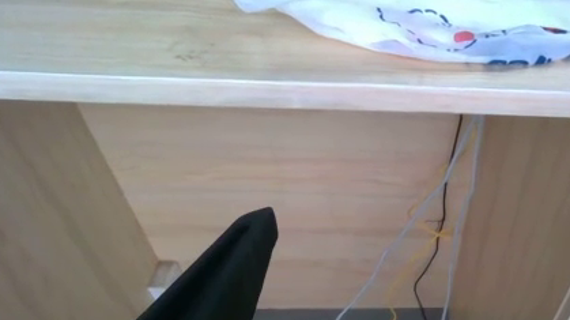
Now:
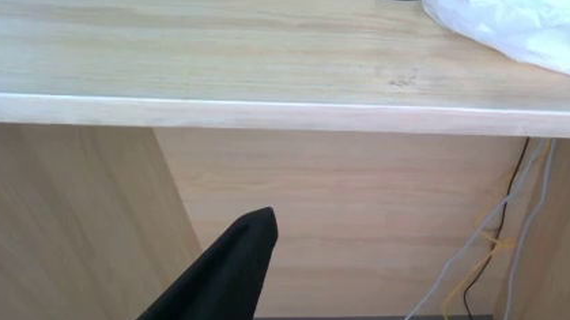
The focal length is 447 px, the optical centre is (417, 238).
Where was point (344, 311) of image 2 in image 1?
[298, 302]
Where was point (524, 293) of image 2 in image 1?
[465, 284]
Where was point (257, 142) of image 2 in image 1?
[188, 131]
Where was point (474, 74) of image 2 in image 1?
[273, 49]
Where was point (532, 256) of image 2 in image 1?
[469, 247]
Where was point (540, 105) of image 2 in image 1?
[325, 78]
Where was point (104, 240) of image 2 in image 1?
[18, 225]
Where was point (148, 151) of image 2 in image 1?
[77, 140]
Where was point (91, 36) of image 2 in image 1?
out of view
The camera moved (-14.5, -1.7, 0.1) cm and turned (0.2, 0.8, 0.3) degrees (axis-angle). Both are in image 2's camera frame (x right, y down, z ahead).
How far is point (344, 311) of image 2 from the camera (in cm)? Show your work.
Same point in image 1: (298, 302)
Lens distortion: small
Without the rotation = (298, 302) rotated by (-0.2, -0.8, -0.3) degrees = (292, 304)
Shift in x = 292 - 344 = -52 px
Pixels from centre = 292 - 417 = -125 px
Depth = (focal length × move right - pixels from centre × move ahead) / shift = (447 × (-14.5) - (-125) × 0.1) / (-52) = (-6481.5 - (-12.5)) / (-52) = -6469 / (-52) = 124.4 cm
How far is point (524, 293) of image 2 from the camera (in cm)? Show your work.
Same point in image 1: (465, 284)
Lens distortion: small
Without the rotation = (465, 284) rotated by (-0.2, -0.8, -0.3) degrees = (459, 285)
Shift in x = 459 - 524 = -65 px
Pixels from centre = 459 - 417 = 42 px
Depth = (focal length × move right - pixels from centre × move ahead) / shift = (447 × (-14.5) - 42 × 0.1) / (-65) = (-6481.5 - 4.2) / (-65) = -6485.7 / (-65) = 99.8 cm
